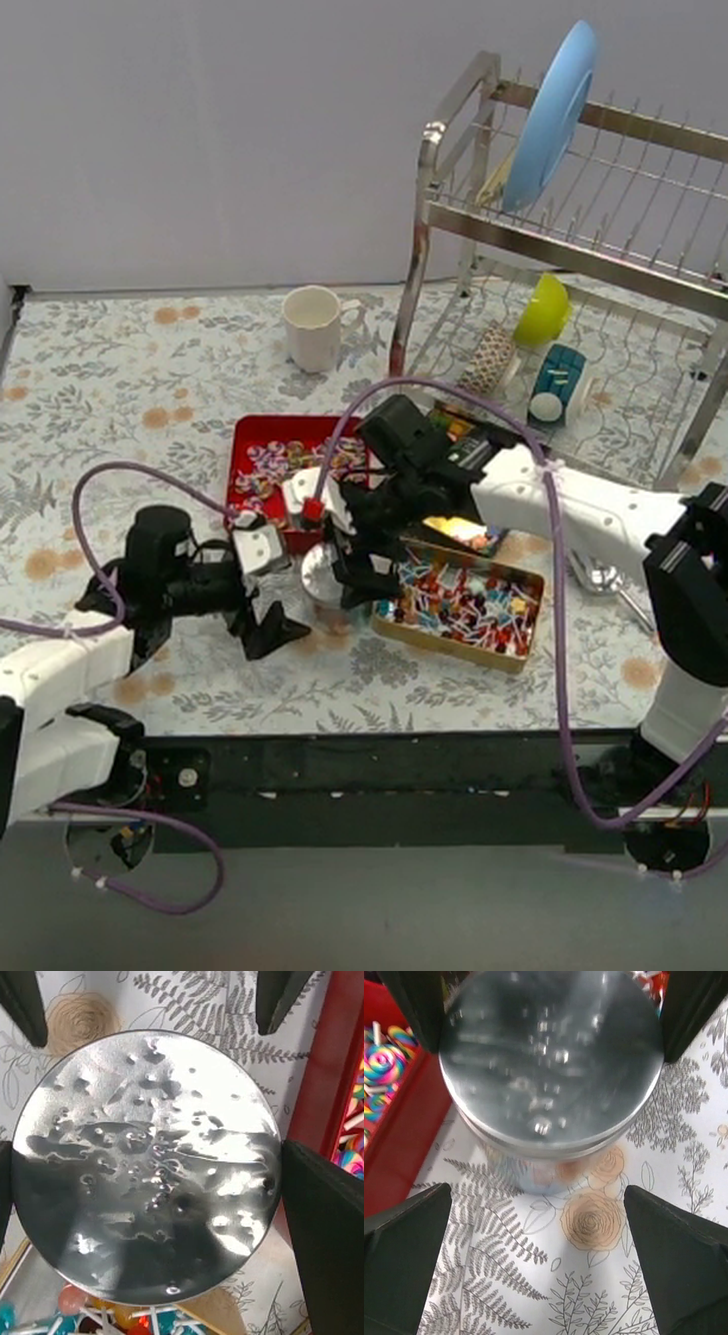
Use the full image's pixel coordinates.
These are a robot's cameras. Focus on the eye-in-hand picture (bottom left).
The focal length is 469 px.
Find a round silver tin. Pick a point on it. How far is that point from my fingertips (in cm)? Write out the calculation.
Where the fingertips would meet: at (149, 1153), depth: about 14.9 cm
Round silver tin: at (147, 1159), depth: about 14.0 cm
Ahead = object depth - fingertip depth = 14.0 - 14.9 = -0.9 cm
Right of the fingertips: about 0.0 cm
Down from the fingertips: about 0.1 cm
Distance = sqrt(ahead^2 + right^2 + down^2) = sqrt((-0.9)^2 + 0.0^2 + 0.1^2) = 0.9 cm
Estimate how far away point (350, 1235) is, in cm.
9.5
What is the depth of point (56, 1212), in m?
0.14
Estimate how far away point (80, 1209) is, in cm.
13.8
